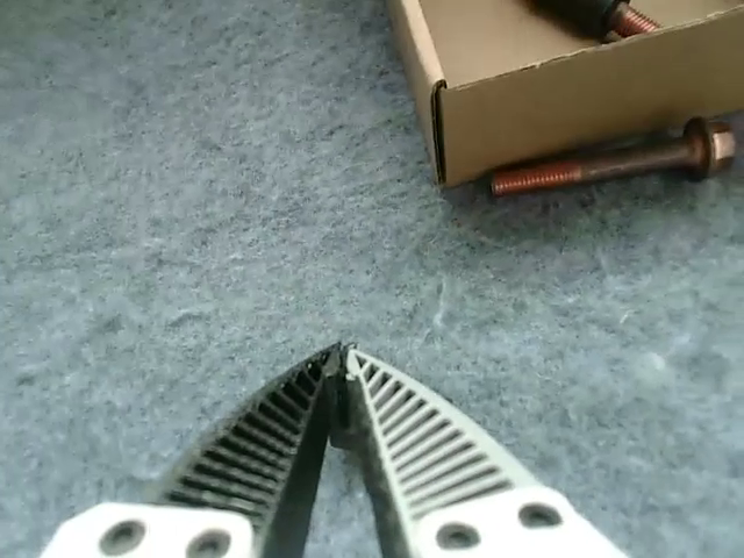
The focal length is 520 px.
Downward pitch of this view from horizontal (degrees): 64
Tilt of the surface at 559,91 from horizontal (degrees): 90
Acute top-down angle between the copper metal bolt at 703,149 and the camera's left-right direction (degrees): 2
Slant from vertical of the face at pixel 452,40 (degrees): 89
